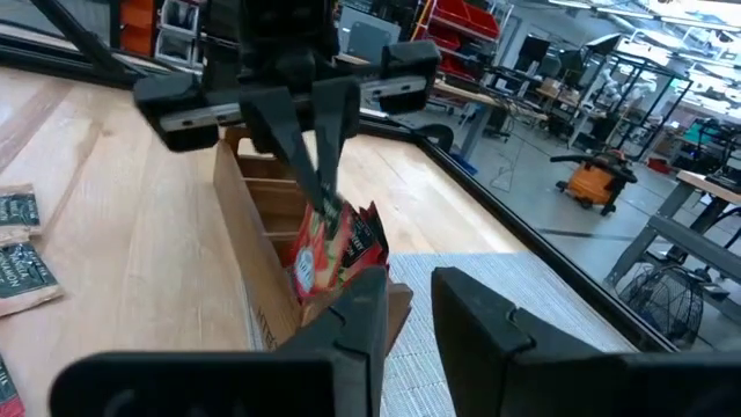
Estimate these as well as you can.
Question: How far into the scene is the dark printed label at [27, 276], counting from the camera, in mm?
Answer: 218 millimeters or so.

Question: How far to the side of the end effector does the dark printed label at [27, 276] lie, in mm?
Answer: Roughly 214 millimeters to the left.

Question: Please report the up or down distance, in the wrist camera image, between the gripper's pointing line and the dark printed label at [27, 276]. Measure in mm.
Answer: A correction of 57 millimeters down.

